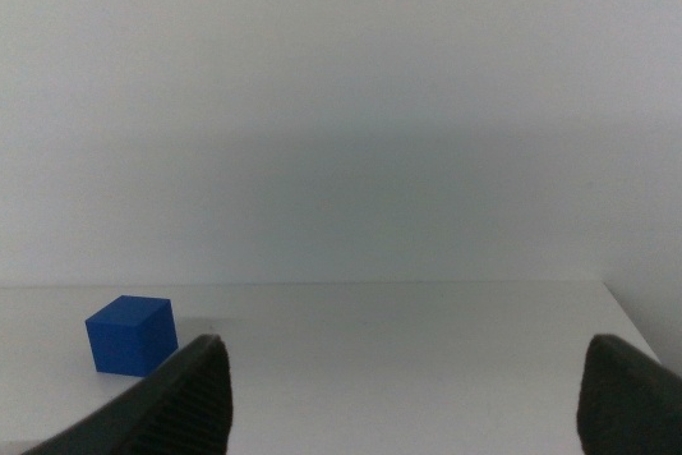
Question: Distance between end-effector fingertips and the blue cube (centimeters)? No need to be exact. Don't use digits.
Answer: Forty-two centimetres

